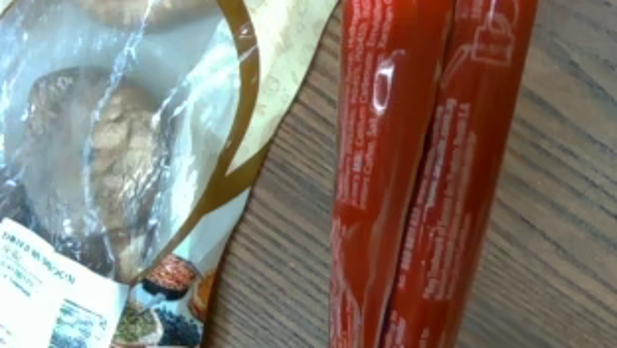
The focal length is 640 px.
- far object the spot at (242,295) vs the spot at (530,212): the spot at (242,295)
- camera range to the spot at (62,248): 20 centimetres
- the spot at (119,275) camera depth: 19 centimetres
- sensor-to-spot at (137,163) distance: 19 centimetres
